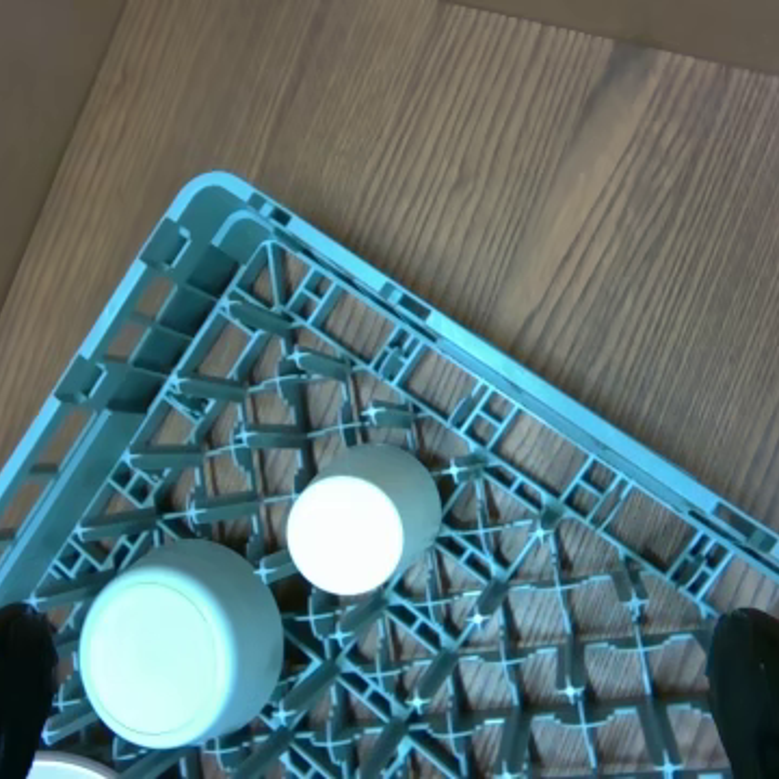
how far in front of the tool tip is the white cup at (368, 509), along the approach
204 mm.
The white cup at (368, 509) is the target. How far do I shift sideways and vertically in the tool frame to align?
Move the gripper 6 mm to the left and 118 mm down.
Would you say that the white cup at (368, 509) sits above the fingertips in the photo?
Yes.
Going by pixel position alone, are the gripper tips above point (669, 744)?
Yes.
